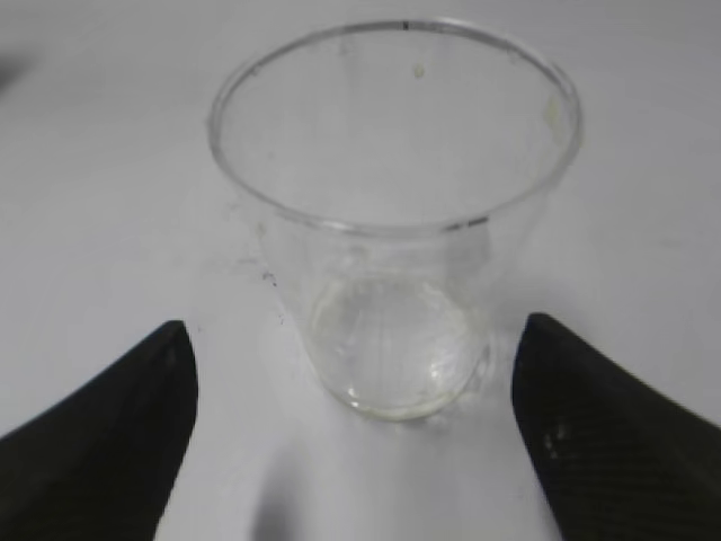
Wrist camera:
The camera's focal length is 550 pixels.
Tell me how far into the scene the cup at 394,215 sits, measured from the camera.
About 21.1 cm.

State how much farther from the camera the spot at 143,45 is than the spot at 675,276.
About 12.1 cm.

Which is farther away in this picture, the spot at 492,449 or the spot at 304,234?
The spot at 492,449.

How far off is the spot at 90,384 from whoever took this picture?
About 9.0 cm.

